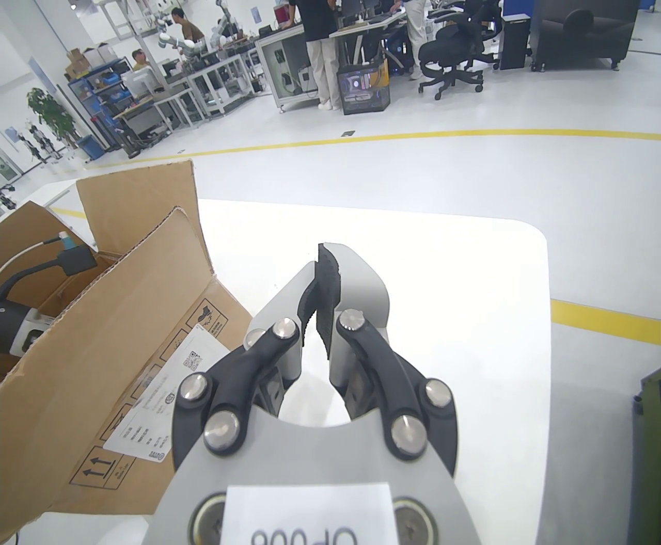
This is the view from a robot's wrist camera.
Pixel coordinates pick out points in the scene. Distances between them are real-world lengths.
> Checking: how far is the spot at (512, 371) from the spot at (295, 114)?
The estimated distance from the spot at (295, 114) to the spot at (512, 371) is 3.782 meters.
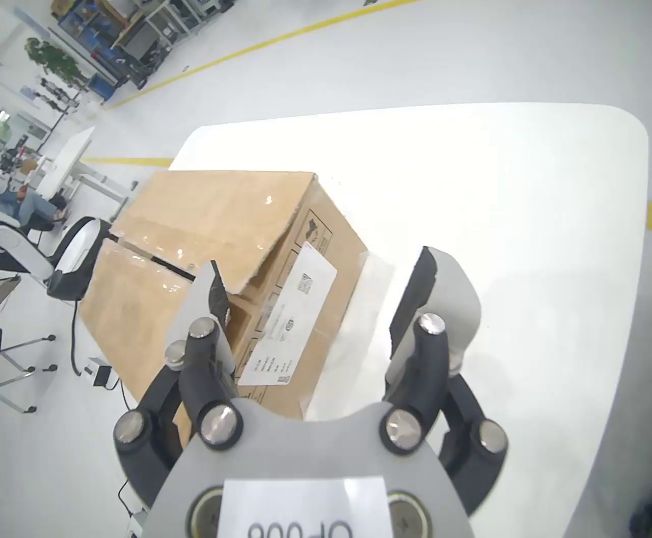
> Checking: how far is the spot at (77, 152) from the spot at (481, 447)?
The estimated distance from the spot at (481, 447) to the spot at (77, 152) is 2.355 meters.
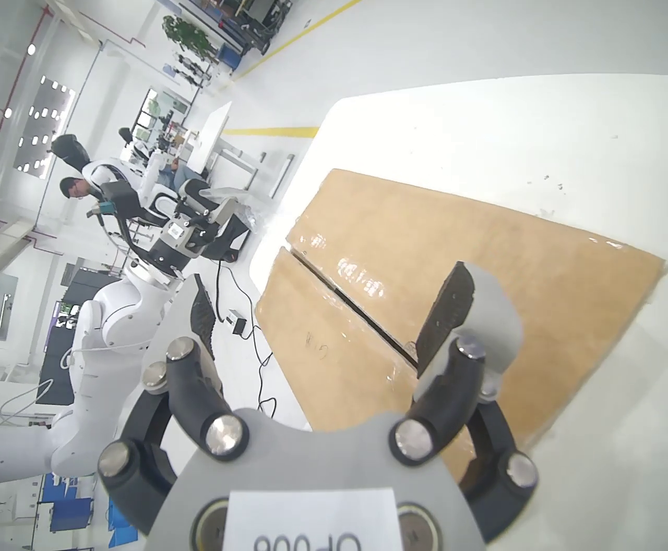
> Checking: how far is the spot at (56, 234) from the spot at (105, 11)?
The estimated distance from the spot at (105, 11) to the spot at (56, 234) is 4.814 meters.
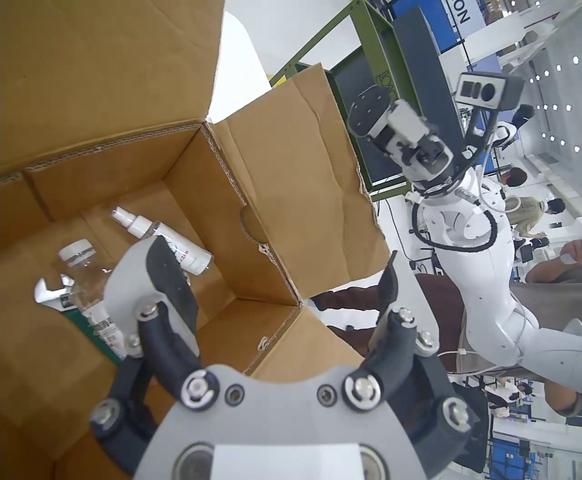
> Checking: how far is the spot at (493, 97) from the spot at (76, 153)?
The estimated distance from the spot at (76, 153) to the spot at (493, 97) is 0.393 meters.
